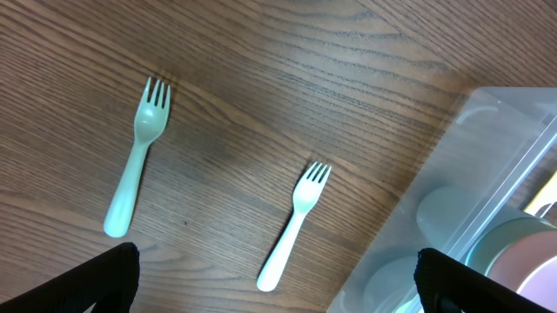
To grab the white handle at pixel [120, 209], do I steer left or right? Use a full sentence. For alignment with the white handle at pixel [120, 209], the direction of travel is left.
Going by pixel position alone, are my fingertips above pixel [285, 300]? Yes.
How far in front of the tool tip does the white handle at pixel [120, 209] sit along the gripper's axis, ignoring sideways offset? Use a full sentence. Looking down the gripper's axis, the fingertips are behind the white handle at pixel [120, 209] by 14.0 centimetres.
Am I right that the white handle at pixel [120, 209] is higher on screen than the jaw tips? Yes.
